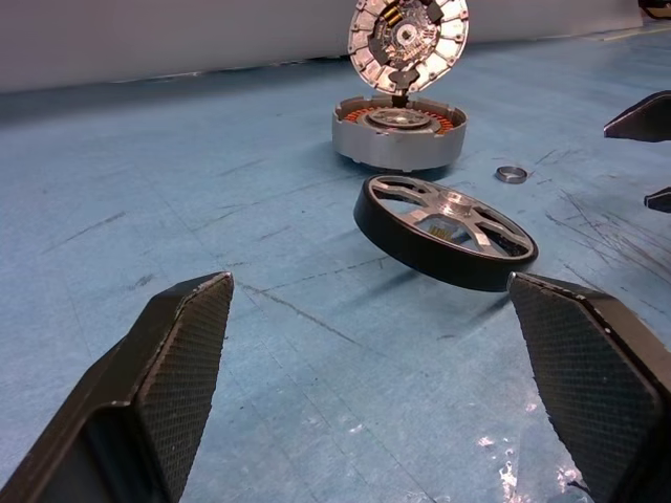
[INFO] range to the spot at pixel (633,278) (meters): 0.19
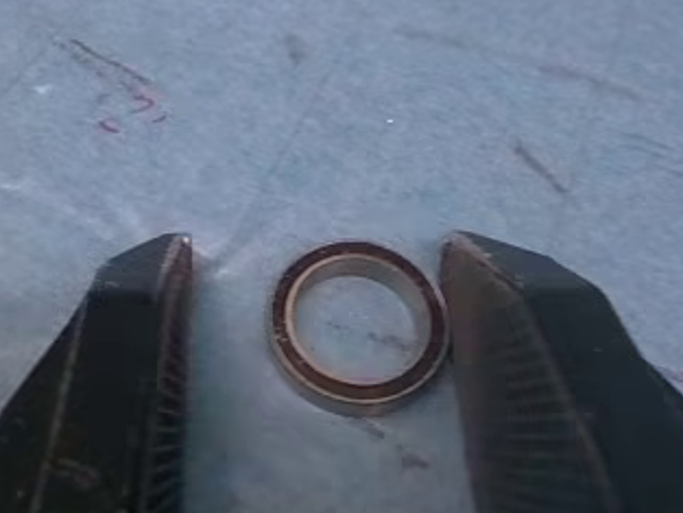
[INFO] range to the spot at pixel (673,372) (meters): 0.11
